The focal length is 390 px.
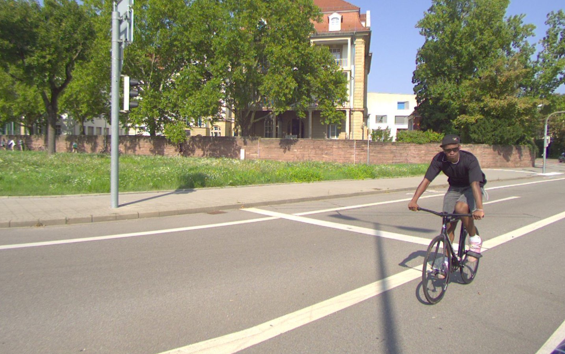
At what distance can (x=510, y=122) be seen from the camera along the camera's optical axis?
39.6 metres

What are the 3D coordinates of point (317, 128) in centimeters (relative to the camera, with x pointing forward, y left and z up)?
(4993, -445, 599)

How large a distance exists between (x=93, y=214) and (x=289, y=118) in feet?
142

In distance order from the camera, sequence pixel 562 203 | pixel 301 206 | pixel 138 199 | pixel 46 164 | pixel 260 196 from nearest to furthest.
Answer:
pixel 138 199, pixel 301 206, pixel 260 196, pixel 562 203, pixel 46 164

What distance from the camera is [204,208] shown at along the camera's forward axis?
10089 millimetres

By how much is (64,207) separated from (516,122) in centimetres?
4282

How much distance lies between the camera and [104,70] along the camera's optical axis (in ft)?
140

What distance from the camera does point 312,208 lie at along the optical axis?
10731 millimetres

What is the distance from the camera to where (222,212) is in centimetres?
976

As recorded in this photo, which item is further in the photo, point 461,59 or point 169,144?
point 461,59

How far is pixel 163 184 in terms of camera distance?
12.6m

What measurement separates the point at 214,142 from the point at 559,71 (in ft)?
112

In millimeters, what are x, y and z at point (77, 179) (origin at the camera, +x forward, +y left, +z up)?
(11981, 6509, -87)

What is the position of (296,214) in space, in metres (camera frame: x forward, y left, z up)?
(9.73, -0.34, -0.89)

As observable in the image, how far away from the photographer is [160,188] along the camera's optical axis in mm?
12456

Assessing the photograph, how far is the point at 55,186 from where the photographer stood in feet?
36.2

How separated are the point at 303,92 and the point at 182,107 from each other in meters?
12.9

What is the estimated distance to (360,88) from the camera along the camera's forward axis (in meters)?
48.6

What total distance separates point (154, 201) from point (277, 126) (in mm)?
39056

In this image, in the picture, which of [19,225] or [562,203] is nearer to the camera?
[19,225]

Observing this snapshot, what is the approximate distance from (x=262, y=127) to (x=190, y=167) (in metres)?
35.1

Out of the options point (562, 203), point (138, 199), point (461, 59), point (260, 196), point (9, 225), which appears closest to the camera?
point (9, 225)

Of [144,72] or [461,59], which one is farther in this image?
[461,59]
